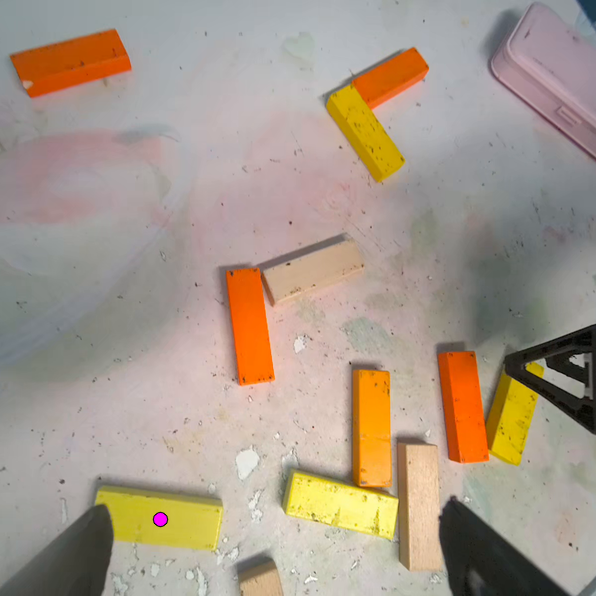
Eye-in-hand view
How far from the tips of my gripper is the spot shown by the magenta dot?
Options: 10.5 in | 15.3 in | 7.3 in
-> 7.3 in
